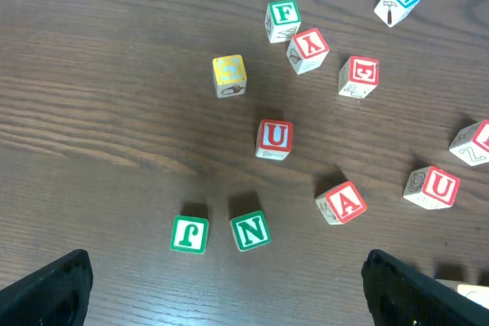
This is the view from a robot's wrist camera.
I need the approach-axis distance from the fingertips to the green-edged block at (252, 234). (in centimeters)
13.2 centimeters more.

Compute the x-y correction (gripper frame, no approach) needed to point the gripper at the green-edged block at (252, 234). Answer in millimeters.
The gripper should go 24 millimeters right and 96 millimeters down.

